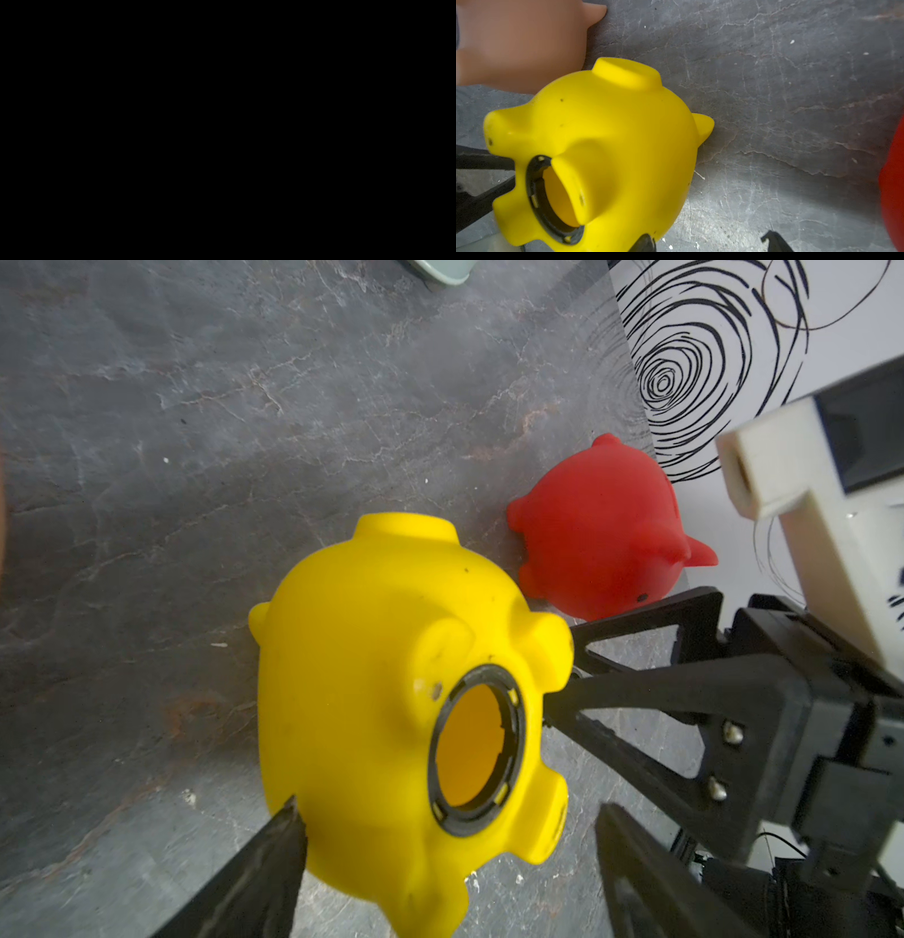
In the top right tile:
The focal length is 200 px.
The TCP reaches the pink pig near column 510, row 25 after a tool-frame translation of 14.3 cm left, 8.8 cm up and 9.2 cm forward.
